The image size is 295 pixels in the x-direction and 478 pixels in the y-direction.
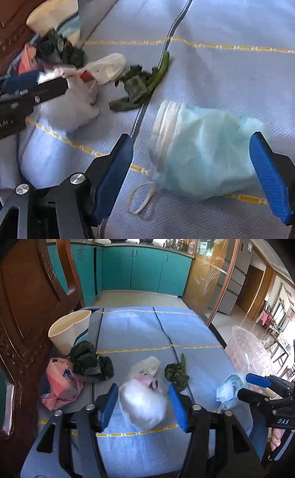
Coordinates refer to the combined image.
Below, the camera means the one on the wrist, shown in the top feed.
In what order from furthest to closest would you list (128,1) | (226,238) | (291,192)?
(128,1) > (226,238) > (291,192)

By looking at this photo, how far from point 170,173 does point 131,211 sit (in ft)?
0.214

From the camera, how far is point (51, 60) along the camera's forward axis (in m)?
0.272

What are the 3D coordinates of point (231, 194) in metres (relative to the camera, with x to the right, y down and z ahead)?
(0.060, 0.060, 0.144)

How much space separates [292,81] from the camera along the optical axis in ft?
0.525

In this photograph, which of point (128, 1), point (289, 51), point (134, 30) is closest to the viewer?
point (289, 51)

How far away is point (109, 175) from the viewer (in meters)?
0.090

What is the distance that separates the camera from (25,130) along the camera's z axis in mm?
279

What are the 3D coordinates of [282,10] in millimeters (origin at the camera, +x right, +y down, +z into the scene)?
(170, -138, 201)

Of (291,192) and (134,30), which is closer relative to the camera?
(291,192)

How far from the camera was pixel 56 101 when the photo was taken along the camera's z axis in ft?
0.632

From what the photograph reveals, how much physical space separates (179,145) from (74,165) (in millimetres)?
135

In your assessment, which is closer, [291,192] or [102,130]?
[291,192]

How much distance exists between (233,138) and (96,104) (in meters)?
0.165

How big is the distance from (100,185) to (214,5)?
0.909 feet

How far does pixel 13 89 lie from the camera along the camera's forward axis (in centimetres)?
19.6

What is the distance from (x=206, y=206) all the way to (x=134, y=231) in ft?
0.215

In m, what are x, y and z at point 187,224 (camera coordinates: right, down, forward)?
(0.027, 0.085, 0.149)

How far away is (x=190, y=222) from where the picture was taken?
0.489ft

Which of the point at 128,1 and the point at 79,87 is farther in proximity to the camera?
the point at 128,1

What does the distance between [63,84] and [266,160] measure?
0.565 ft

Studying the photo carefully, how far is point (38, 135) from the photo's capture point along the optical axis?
263mm

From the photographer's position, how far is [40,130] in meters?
0.267
